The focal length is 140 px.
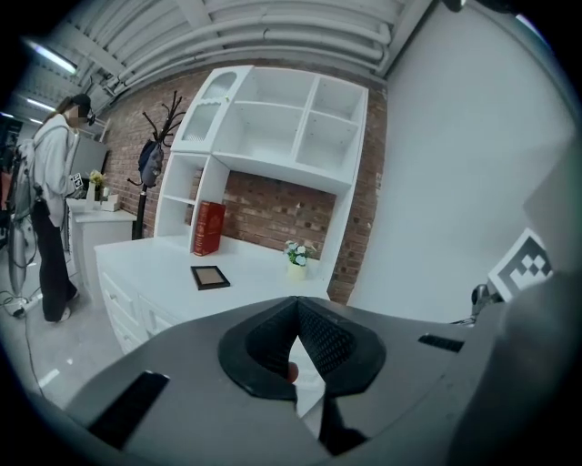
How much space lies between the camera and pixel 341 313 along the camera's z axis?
7.3cm

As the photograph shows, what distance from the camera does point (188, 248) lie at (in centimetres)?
59.6

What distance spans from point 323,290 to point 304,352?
0.357m

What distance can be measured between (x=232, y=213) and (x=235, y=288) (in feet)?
1.901

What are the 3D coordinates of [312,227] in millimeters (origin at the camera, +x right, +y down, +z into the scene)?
(124, -34, 880)

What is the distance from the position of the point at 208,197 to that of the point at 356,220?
91.1cm

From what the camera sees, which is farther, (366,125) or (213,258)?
(366,125)

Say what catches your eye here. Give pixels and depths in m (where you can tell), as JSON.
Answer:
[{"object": "upright red book", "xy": [208, 228], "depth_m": 0.626}, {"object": "white desk", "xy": [146, 260]}, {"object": "small flower pot", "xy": [296, 258], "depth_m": 0.639}, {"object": "shelf", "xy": [311, 119], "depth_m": 0.590}]

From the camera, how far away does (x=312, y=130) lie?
682 millimetres

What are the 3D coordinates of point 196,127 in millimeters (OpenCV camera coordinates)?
(-521, -565, 543)

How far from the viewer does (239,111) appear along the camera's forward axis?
60.1cm

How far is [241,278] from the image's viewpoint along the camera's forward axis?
525mm

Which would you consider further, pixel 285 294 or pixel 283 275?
pixel 283 275

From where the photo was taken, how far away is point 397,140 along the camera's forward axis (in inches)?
26.87

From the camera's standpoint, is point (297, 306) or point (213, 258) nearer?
point (297, 306)

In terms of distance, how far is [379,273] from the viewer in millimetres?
684

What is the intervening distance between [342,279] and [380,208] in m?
0.552

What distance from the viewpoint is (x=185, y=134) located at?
21.34 inches
